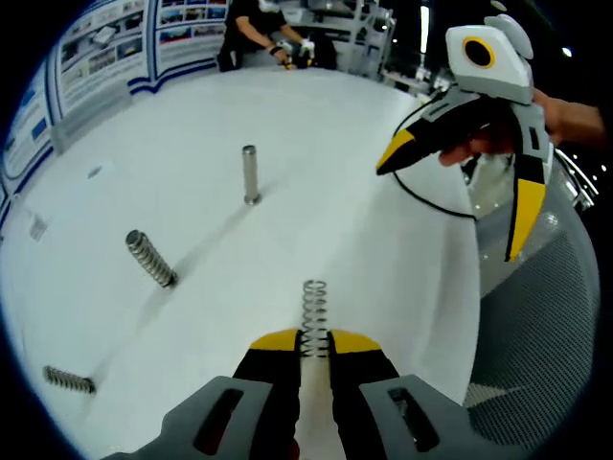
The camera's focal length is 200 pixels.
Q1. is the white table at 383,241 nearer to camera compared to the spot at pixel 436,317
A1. No

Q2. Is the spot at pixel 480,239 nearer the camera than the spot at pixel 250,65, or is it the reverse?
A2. That would be the spot at pixel 480,239.

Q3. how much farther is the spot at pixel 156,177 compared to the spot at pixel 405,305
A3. Just about 5.3cm.

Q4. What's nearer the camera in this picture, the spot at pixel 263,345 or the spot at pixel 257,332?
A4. the spot at pixel 263,345

